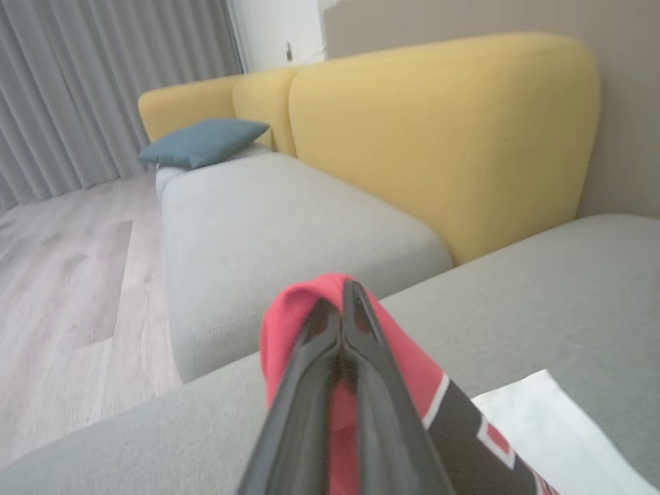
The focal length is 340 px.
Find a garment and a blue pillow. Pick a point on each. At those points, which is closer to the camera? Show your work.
Garment: pixel (485, 466), depth ≈ 9.0 cm
Blue pillow: pixel (197, 146), depth ≈ 146.7 cm
Comparison: 9.0 < 146.7
Closer to the camera: garment
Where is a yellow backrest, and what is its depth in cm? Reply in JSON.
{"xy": [447, 124], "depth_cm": 65.6}
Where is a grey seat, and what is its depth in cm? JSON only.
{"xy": [564, 304], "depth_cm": 41.0}
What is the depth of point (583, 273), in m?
0.461
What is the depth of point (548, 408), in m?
0.298
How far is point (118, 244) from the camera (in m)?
1.766
